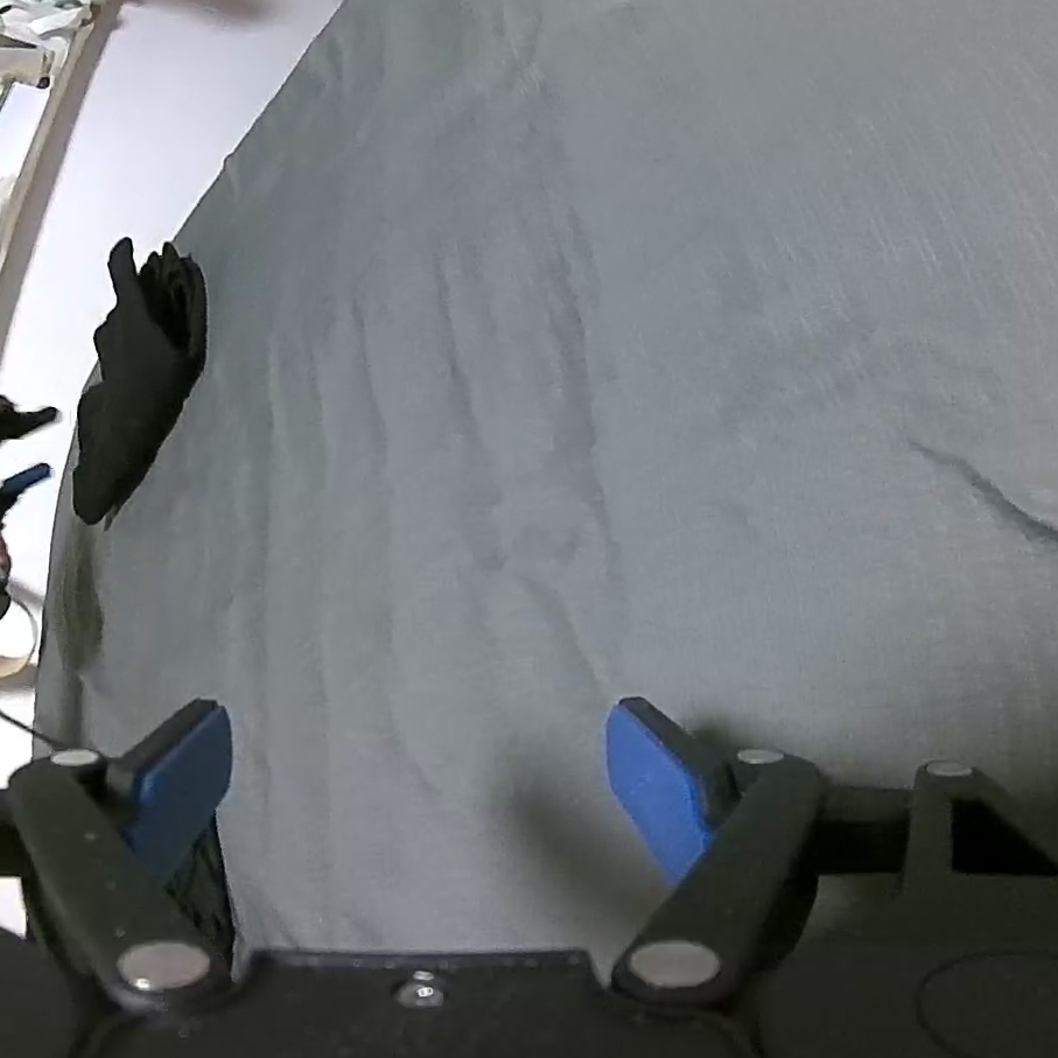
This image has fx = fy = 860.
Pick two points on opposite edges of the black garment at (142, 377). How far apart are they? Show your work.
True size: about 21.5 cm
Edges: (115, 510), (170, 245)
Size in pixels = sqrt((170 - 115)^2 + (510 - 245)^2) = 271 px
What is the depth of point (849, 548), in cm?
16.8
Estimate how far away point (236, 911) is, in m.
0.369
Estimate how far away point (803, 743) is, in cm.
16.7
